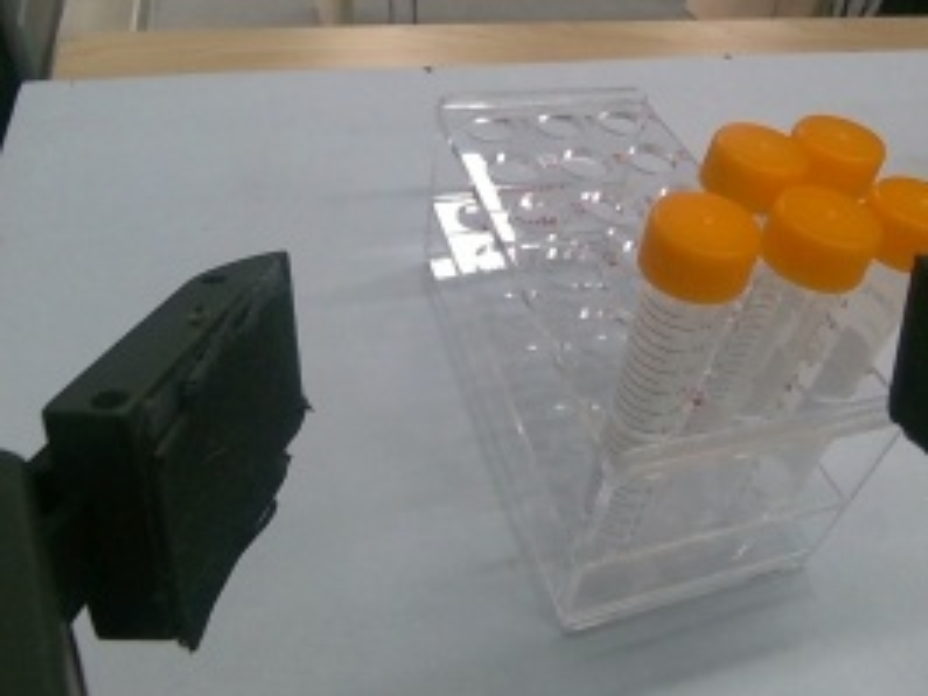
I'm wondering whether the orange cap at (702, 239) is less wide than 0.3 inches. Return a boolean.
false
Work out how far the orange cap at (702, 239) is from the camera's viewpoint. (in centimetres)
13.3
